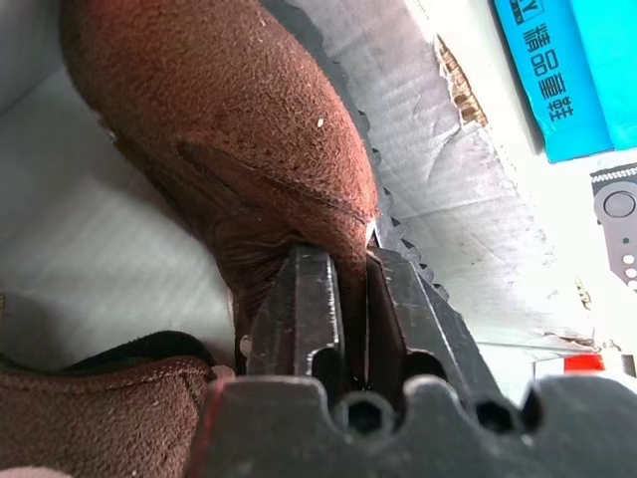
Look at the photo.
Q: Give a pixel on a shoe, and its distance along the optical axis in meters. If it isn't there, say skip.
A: column 238, row 150, 0.08 m
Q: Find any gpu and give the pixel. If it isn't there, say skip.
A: skip
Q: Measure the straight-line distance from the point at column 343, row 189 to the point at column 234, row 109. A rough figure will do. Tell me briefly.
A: approx 0.03 m
